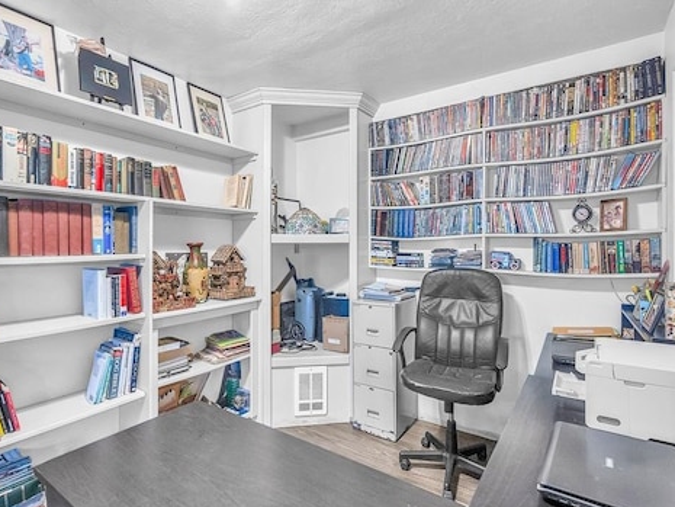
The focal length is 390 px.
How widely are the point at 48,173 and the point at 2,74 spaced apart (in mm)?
450

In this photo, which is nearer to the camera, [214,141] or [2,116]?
[2,116]

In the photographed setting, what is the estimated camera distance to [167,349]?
2382mm

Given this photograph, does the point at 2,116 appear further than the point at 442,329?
No

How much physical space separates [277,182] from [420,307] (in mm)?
1649

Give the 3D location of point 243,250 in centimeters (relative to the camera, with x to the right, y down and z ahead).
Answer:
(-75, -3, 298)

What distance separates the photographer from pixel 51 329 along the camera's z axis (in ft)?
5.73

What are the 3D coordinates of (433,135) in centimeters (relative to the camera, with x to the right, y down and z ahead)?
(70, -88, 292)

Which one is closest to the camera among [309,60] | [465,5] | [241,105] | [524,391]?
[524,391]

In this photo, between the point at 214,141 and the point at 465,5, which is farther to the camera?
the point at 214,141

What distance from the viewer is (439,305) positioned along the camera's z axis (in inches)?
105

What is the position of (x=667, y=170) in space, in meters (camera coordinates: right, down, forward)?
(1.74, -0.45, 2.21)

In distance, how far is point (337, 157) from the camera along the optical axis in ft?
11.2

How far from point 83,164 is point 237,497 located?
5.89ft

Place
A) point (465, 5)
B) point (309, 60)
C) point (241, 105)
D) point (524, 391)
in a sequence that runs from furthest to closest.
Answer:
point (241, 105) → point (309, 60) → point (465, 5) → point (524, 391)

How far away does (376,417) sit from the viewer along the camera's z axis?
9.33 ft

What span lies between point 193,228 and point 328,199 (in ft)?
4.05

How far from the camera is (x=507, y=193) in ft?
8.72

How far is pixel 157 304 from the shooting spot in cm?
226

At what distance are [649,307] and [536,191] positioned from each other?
2.92ft

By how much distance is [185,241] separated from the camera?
2.71 m

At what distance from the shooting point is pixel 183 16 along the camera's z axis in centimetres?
189

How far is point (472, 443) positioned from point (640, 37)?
2.69 metres
